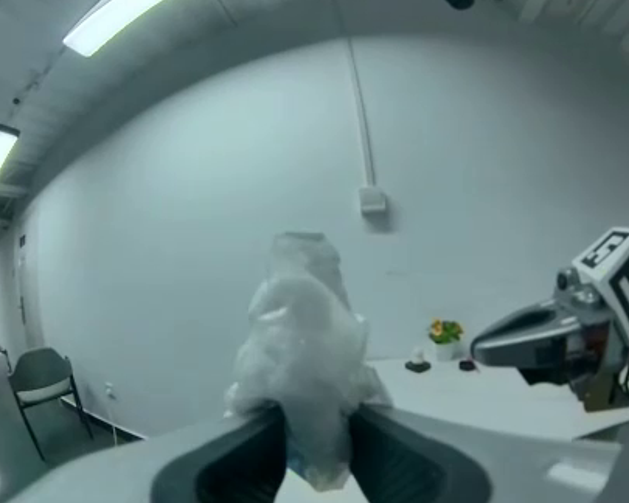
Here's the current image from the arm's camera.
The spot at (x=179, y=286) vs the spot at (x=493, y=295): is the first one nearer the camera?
No
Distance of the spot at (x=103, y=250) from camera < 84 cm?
No
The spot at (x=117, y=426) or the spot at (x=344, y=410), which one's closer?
The spot at (x=344, y=410)
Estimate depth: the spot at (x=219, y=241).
94.5 cm
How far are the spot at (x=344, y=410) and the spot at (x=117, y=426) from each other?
198.4 cm
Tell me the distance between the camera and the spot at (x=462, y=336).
73.1 cm
